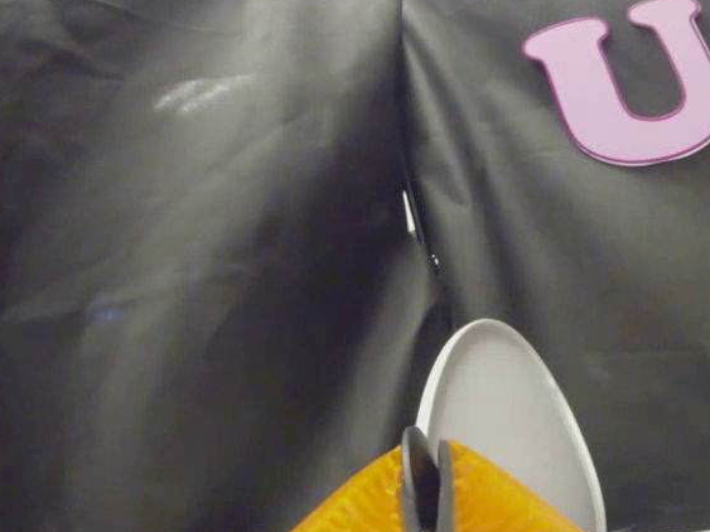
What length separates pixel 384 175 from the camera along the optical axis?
0.58 metres

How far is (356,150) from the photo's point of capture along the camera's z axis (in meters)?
0.55

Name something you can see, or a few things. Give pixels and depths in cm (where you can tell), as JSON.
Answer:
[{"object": "black cloth booth wall", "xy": [122, 241], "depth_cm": 32.4}, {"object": "white toilet lid", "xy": [517, 417]}]

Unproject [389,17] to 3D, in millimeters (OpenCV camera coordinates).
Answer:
(39, -591, 691)

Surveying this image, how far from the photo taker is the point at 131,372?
0.987ft

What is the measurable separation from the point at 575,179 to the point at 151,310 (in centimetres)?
55.9

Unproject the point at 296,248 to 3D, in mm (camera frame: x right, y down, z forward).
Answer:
(-64, -21, 441)

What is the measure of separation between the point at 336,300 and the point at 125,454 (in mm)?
302

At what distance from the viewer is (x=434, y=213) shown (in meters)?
0.63

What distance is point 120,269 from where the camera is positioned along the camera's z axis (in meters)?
0.32

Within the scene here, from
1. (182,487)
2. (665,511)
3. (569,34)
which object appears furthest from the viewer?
(569,34)

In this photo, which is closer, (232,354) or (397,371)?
(232,354)

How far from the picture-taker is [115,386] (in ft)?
0.95

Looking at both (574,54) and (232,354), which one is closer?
(232,354)

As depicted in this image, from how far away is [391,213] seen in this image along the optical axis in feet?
1.90

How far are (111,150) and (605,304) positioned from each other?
0.64m

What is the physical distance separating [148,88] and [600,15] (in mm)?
684

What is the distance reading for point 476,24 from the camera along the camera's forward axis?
0.62m
